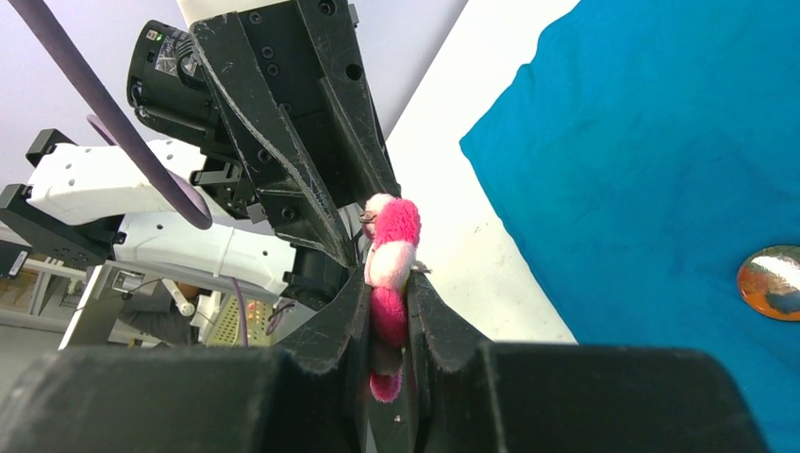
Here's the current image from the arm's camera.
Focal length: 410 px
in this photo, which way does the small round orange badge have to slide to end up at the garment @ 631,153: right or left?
left
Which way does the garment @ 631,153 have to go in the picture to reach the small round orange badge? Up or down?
down
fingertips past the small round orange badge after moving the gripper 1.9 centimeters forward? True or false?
False.
